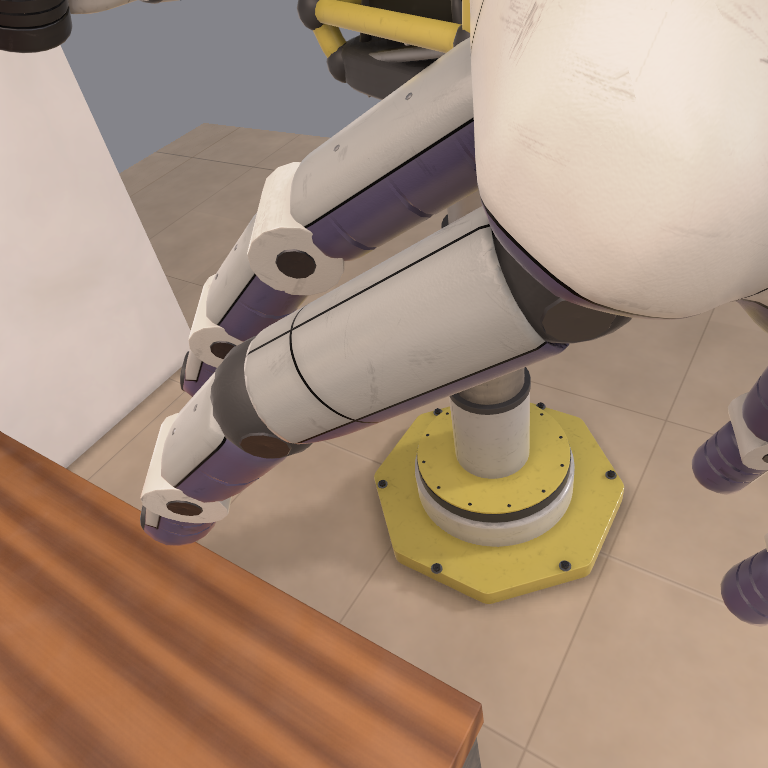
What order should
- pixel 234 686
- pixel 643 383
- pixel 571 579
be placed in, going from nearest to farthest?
1. pixel 234 686
2. pixel 571 579
3. pixel 643 383

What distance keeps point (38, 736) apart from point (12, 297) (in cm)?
133.7

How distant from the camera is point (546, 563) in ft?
4.56

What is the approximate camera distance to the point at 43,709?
58.2 cm

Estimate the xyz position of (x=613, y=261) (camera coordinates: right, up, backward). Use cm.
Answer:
(3.1, 1.6, -8.6)

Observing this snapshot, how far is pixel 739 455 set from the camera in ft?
0.90

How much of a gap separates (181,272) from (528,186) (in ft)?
8.83

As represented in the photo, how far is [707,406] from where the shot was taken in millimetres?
1697

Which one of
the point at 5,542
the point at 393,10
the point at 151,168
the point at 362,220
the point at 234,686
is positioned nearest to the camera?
the point at 362,220

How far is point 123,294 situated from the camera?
189.0 cm

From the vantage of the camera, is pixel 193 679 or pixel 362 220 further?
pixel 193 679

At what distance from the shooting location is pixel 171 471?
0.18 metres

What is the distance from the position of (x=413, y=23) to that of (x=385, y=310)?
0.76m

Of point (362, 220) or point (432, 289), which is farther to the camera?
point (362, 220)

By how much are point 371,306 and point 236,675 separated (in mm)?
547

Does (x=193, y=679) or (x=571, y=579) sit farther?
(x=571, y=579)

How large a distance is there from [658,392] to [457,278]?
5.916 feet

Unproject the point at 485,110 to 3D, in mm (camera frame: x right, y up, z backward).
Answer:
(15, 42, -98)

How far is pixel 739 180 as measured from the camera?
78mm

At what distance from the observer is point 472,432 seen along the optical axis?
4.420 feet

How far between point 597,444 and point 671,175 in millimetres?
1613

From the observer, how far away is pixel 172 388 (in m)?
2.08

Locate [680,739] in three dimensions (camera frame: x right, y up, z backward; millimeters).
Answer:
(531, -637, -1154)
